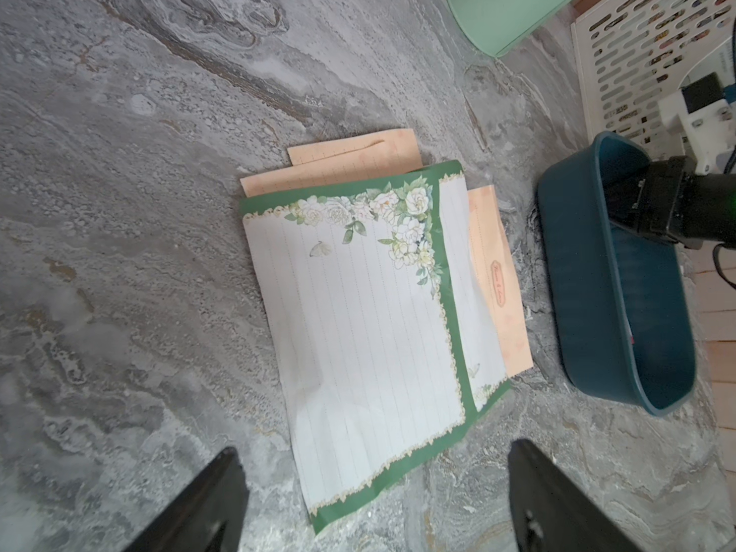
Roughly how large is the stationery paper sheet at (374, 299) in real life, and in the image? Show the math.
Real size: about 16.6 cm
Edges: (350, 183), (411, 468)
Size in the image = sqrt((411 - 350)^2 + (468 - 183)^2) = 291 px
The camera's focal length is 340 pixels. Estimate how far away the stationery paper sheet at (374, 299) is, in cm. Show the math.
Depth = focal length * real size / size in the image = 340 * 16.6 / 291 = 19.4 cm
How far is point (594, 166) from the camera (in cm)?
28.9
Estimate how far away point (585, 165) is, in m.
0.30
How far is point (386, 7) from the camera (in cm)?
27.5
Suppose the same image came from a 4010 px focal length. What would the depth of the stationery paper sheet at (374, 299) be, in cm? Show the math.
Depth = focal length * real size / size in the image = 4010 * 16.6 / 291 = 228.7 cm
